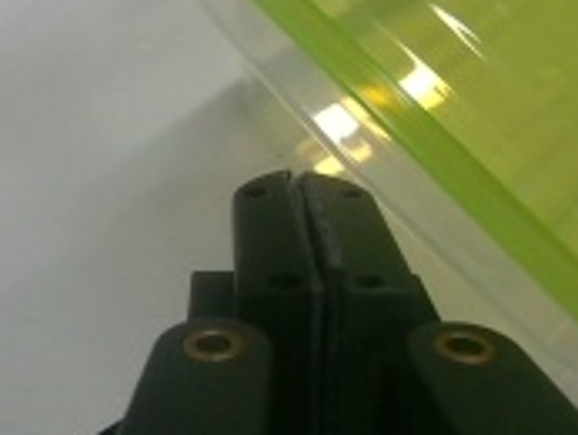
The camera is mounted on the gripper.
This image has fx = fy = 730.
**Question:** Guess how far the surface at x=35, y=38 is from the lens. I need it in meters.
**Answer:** 0.158 metres

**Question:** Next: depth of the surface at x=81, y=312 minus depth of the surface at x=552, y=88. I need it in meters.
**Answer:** -0.048 metres

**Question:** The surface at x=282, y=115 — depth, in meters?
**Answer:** 0.161 metres

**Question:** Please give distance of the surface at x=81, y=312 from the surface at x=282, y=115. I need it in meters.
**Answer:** 0.061 metres

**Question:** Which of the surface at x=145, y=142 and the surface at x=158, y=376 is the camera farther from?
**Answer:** the surface at x=145, y=142

